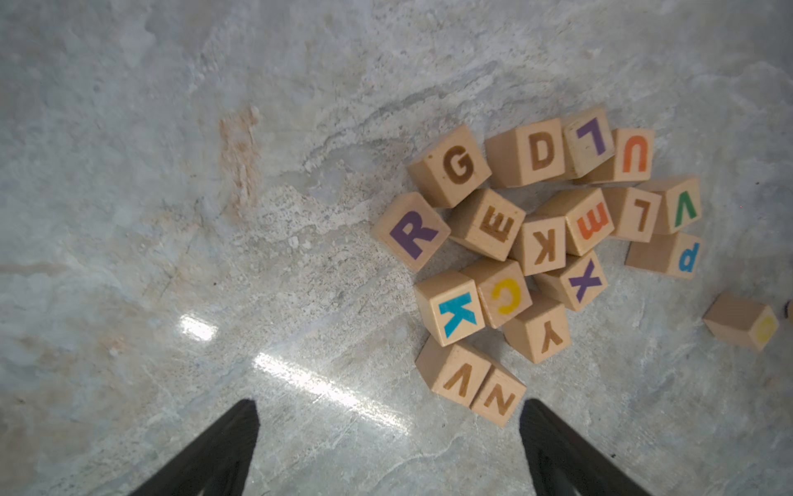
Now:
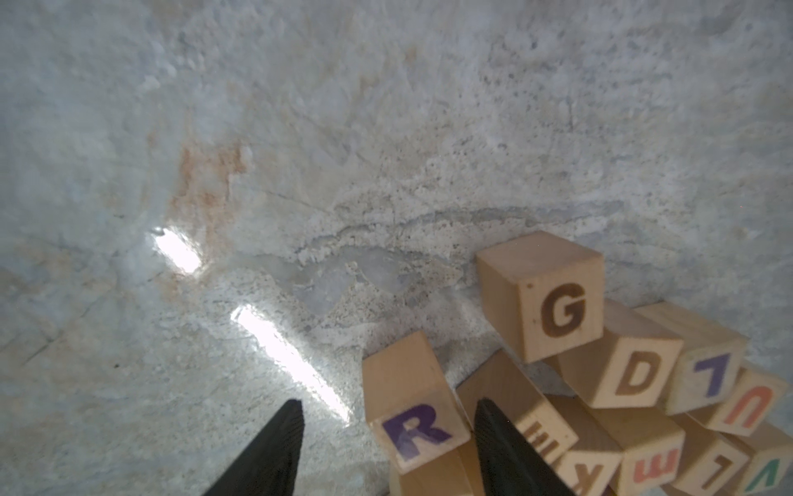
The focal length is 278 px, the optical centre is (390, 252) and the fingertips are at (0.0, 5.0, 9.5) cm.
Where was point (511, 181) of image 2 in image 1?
[418, 72]
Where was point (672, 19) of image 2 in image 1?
out of view
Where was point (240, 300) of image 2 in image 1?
[279, 210]
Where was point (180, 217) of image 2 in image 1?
[228, 164]
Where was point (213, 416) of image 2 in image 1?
[286, 305]
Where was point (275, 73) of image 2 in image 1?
[257, 57]
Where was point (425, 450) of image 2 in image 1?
[425, 247]
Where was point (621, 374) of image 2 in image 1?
[529, 154]
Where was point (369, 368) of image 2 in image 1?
[376, 228]
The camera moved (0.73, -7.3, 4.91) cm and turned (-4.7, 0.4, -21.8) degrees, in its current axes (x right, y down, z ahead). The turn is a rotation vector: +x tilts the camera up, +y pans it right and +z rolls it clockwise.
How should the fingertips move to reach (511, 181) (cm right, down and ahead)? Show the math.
Match in image 1: (418, 72)
Lens distortion: small, but non-square pixels can throw off triangulation
Depth ~ 10.5 cm
Right of the camera ~ 4.6 cm
Down from the camera ~ -2.5 cm
Offset = (right, down, depth) - fingertips = (4.6, -2.5, 10.5) - (0.0, 5.0, 9.5) = (4.6, -7.5, 1.0) cm
If I closed now, would that point be between the fingertips? no
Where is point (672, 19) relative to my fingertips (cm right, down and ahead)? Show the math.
Match in image 1: out of view, so can't triangulate
Depth ~ 9.7 cm
Right of the camera ~ 9.8 cm
Down from the camera ~ -7.6 cm
Offset = (right, down, depth) - fingertips = (9.8, -7.6, 9.7) - (0.0, 5.0, 9.5) = (9.8, -12.6, 0.2) cm
If I closed now, would that point be between the fingertips? no
